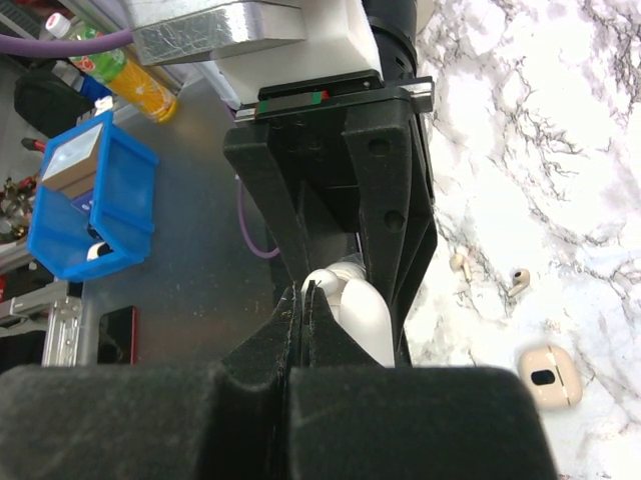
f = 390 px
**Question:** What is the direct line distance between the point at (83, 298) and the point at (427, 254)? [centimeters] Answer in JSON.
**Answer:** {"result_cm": 68.5}

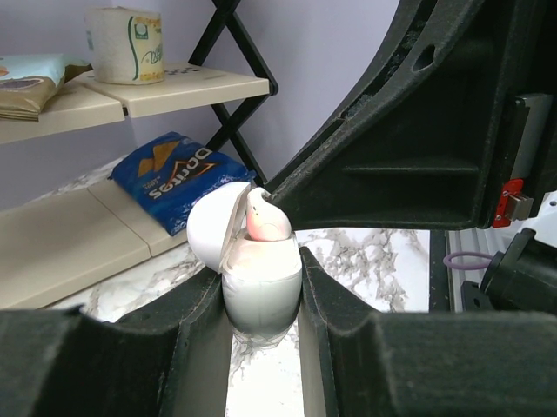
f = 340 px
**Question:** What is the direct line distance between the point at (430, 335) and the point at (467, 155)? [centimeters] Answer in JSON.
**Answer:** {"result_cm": 10.9}

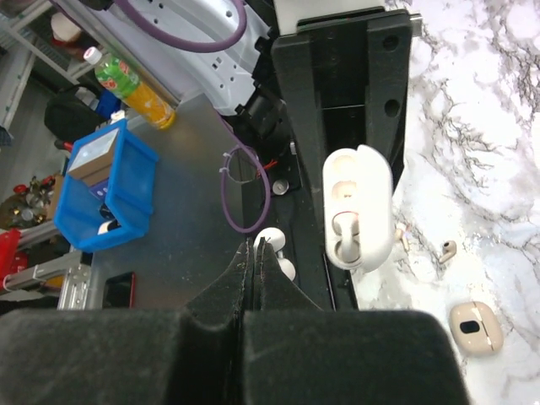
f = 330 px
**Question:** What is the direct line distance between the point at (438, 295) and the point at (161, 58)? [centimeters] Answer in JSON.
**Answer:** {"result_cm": 71.1}

